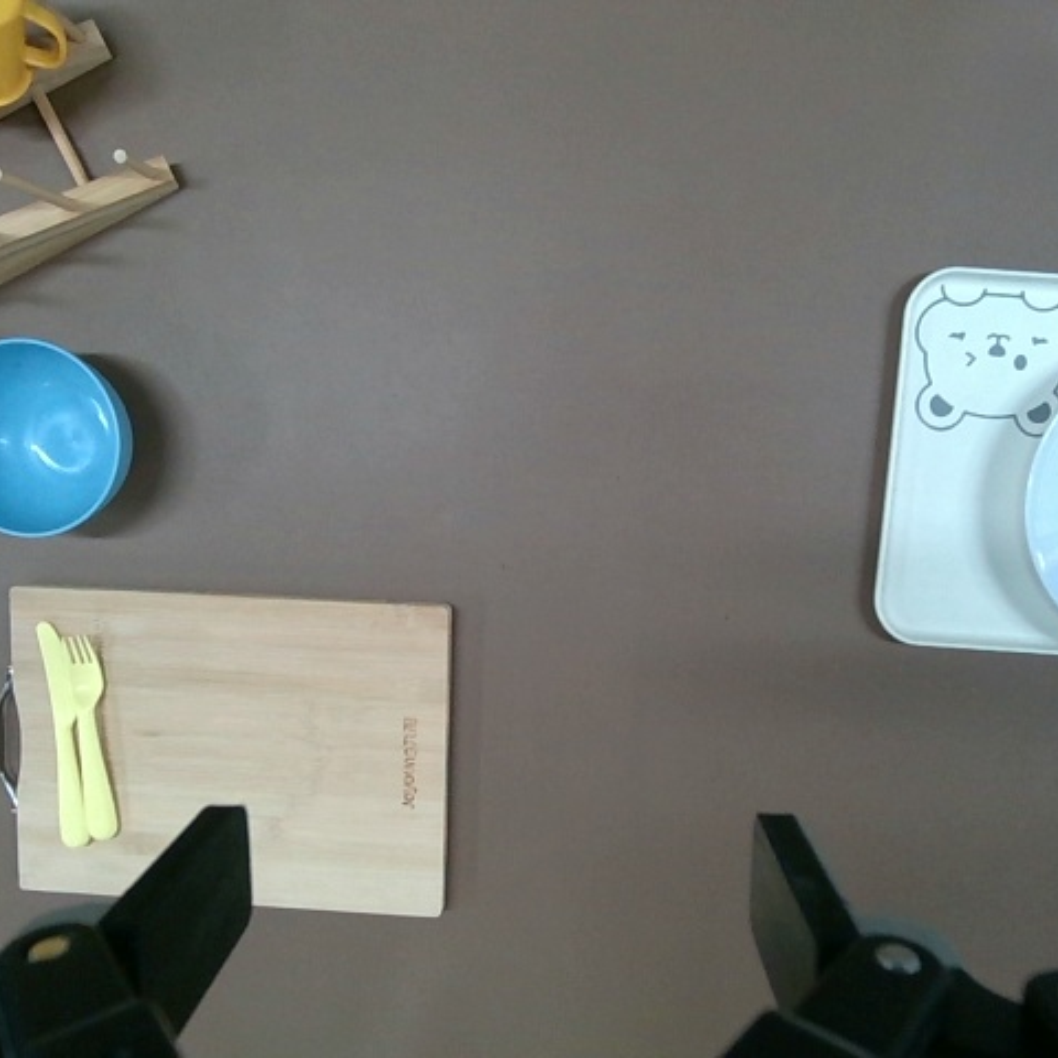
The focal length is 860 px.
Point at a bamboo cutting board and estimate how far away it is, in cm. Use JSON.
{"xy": [300, 710], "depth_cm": 63.0}
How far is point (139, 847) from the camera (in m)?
0.65
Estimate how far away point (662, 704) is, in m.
0.63
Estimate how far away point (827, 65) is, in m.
0.58
